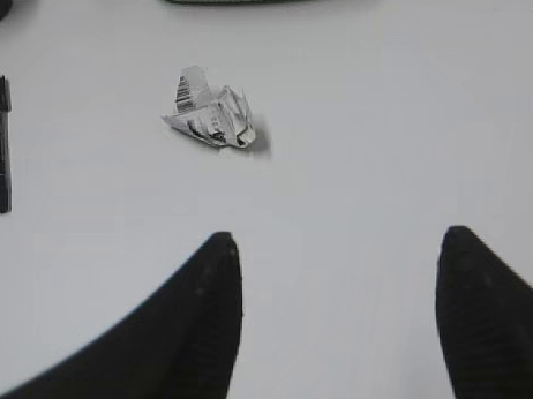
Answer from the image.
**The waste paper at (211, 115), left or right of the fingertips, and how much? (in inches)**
left by 3.7 inches

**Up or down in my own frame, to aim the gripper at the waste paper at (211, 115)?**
down

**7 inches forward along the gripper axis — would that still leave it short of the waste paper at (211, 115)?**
yes

